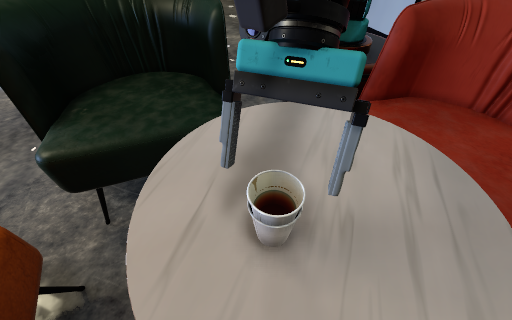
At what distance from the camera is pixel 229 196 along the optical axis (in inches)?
15.54

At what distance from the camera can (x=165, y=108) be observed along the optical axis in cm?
85.9

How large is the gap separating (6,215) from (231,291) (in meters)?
1.282

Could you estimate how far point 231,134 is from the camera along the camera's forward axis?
24.7 cm

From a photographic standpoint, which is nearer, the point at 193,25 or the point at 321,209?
the point at 321,209

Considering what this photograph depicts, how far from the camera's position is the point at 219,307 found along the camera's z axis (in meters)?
0.279

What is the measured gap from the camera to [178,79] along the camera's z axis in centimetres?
102.6

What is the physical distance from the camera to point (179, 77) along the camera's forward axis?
3.416ft

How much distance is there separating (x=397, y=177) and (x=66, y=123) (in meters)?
1.013

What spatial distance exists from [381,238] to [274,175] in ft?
0.627

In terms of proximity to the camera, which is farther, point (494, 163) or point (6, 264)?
point (494, 163)

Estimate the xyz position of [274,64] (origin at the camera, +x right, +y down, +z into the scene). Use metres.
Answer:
(0.016, -0.084, 0.201)

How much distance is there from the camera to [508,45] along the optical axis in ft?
2.365

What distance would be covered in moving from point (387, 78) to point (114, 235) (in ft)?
4.034

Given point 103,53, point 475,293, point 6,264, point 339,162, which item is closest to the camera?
point 339,162

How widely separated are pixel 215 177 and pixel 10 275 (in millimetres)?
540

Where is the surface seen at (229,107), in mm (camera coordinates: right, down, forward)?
(-28, -55, 238)

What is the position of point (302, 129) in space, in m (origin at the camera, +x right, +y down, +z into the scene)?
(0.107, -0.070, 0.525)

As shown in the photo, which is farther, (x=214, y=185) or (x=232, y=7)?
(x=232, y=7)

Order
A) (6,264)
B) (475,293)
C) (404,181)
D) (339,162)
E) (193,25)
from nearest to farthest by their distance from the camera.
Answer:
(339,162) < (475,293) < (404,181) < (6,264) < (193,25)

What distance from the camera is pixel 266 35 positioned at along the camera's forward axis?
0.225m

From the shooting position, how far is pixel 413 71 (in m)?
0.839

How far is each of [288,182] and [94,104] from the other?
915 mm
